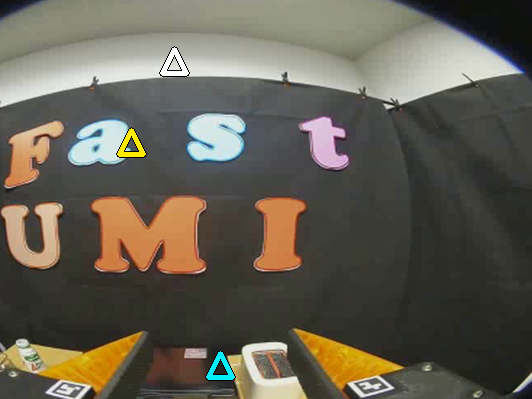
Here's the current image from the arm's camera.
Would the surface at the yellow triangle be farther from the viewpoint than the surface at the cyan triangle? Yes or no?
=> Yes.
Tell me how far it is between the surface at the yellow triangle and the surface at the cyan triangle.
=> Approx. 0.877 m.
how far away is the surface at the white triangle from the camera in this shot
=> Approx. 1.169 m.
